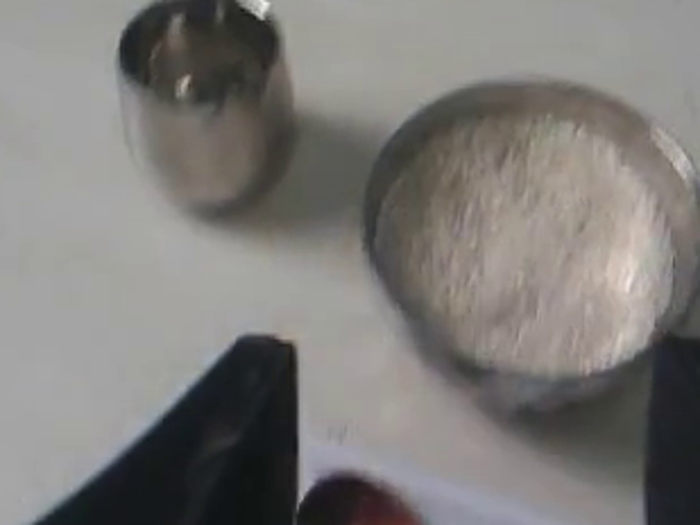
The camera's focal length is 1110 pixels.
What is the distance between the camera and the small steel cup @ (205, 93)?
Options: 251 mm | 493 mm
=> 493 mm
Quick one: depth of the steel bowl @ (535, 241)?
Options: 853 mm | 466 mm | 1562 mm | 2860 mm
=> 466 mm
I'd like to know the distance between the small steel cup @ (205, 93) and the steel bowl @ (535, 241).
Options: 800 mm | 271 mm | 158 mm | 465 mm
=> 158 mm
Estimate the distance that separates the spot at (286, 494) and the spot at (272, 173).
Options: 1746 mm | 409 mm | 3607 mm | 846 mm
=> 409 mm
